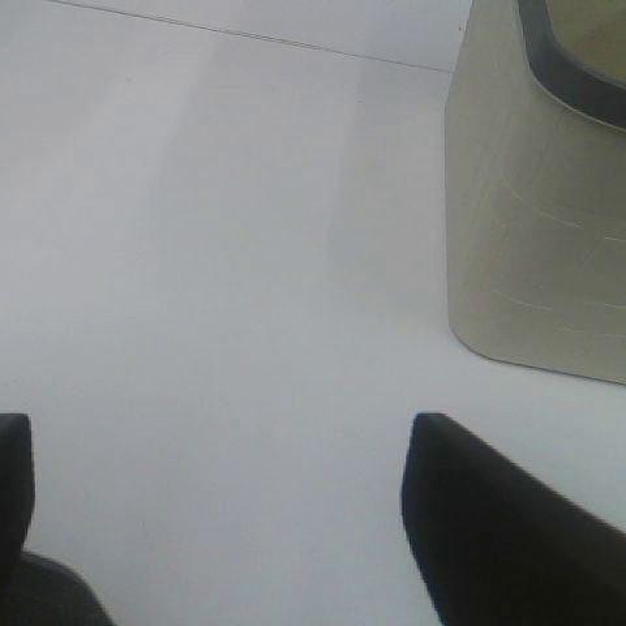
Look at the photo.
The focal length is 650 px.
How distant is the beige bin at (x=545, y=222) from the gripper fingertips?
Approximately 28.0 cm.

